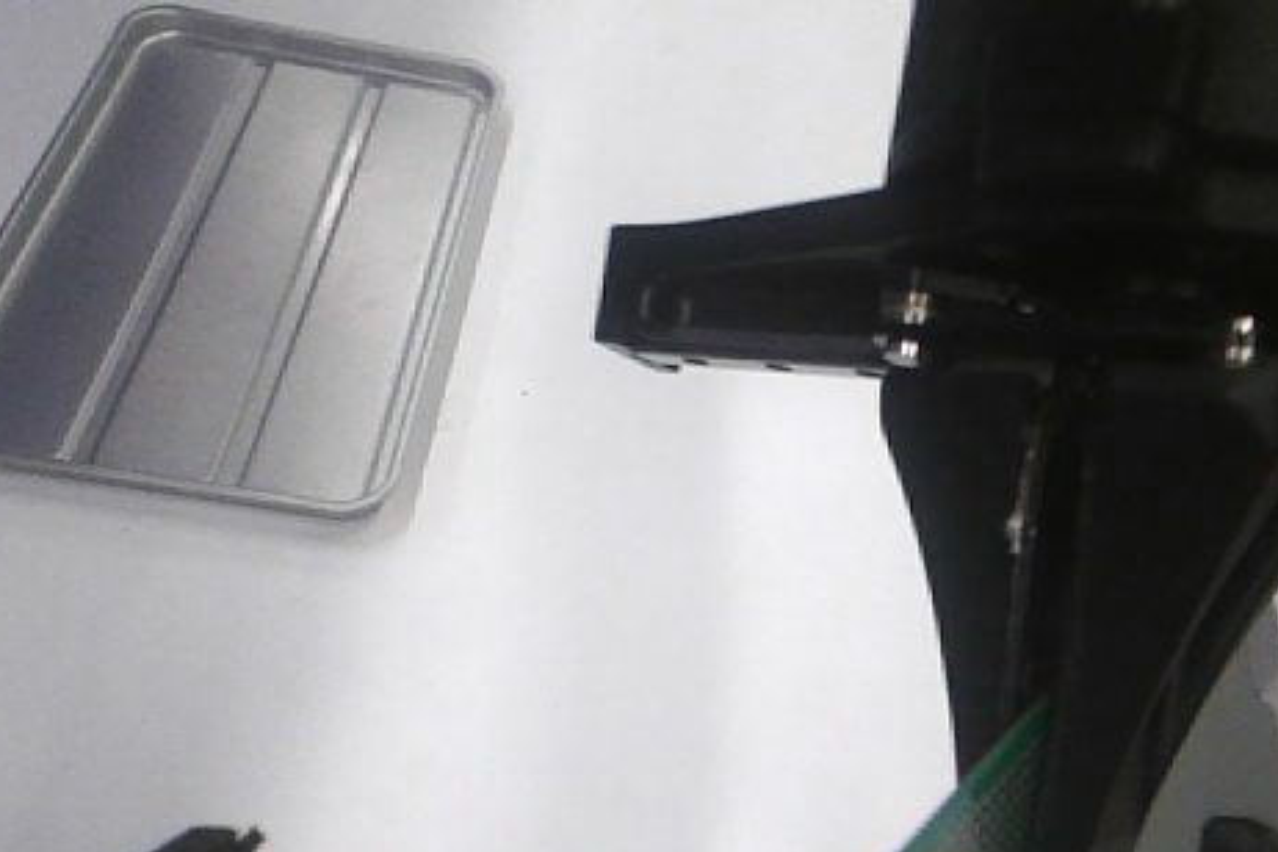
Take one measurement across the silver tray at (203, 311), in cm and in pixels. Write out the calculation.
Physical size ~ 14.8 cm
Edge pixels: (6, 221), (451, 307)
Size in pixels = sqrt((451 - 6)**2 + (307 - 221)**2) = 453 px
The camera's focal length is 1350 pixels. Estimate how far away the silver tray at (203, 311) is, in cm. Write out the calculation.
Depth = focal length * physical size / size in pixels = 1350 * 14.8 / 453 = 44.1 cm
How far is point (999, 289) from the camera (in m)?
0.171
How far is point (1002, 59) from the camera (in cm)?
15.2
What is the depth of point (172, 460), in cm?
41.9
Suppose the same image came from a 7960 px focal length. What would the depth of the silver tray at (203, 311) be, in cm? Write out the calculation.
Depth = focal length * physical size / size in pixels = 7960 * 14.8 / 453 = 260.1 cm
